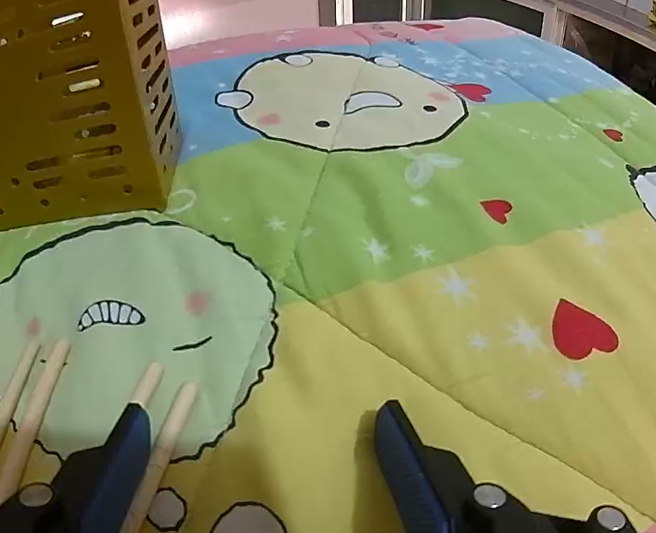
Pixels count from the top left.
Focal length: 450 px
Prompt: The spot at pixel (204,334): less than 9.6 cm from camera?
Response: No

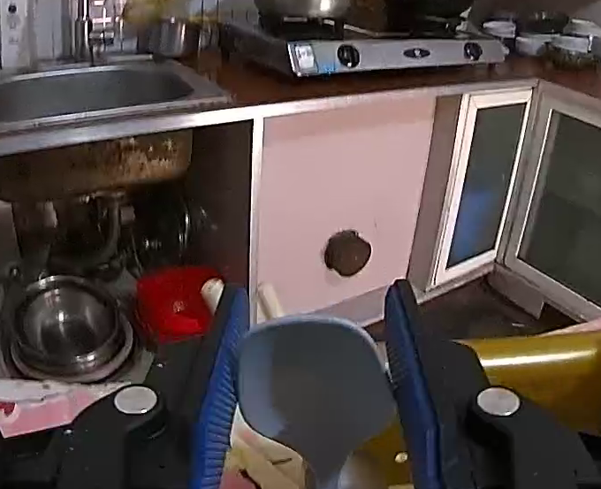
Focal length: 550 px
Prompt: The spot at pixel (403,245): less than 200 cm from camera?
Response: Yes

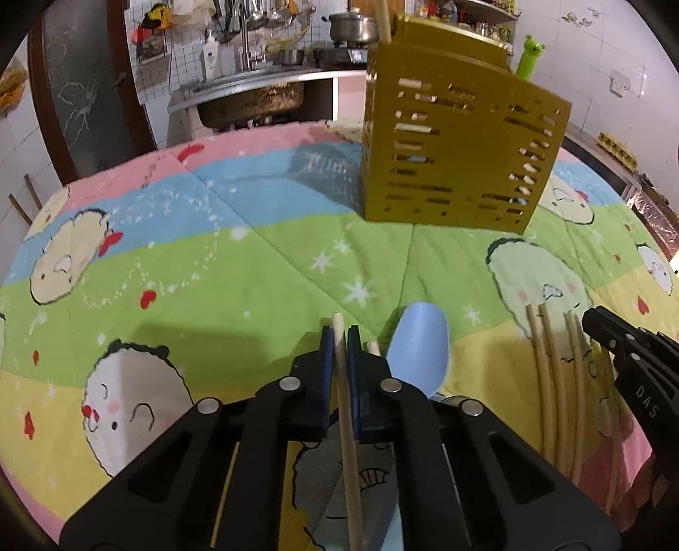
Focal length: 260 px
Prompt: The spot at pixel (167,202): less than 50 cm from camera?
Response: Yes

